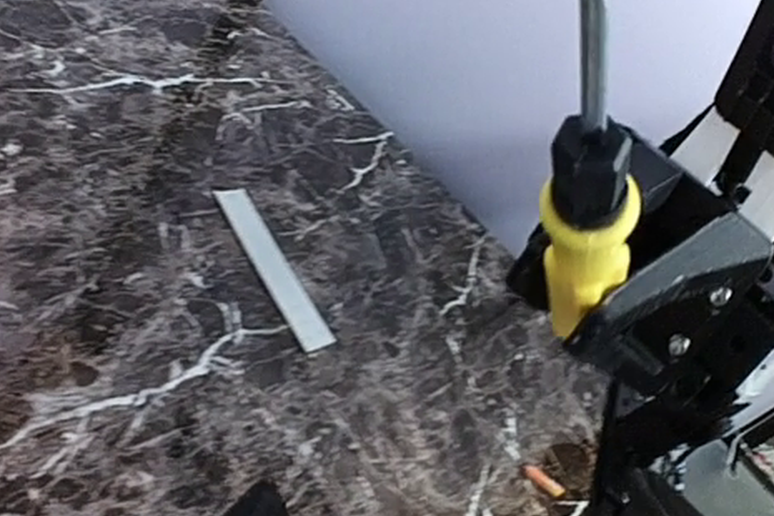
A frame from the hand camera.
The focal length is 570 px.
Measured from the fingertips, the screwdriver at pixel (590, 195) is 2.4 in away.
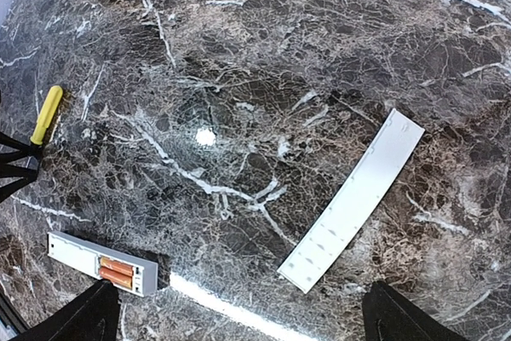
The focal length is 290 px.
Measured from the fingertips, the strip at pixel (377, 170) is 5.7 in away.
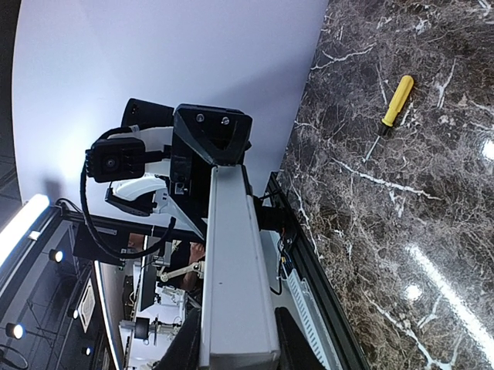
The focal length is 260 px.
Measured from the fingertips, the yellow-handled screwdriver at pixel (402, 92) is 14.5 in away.
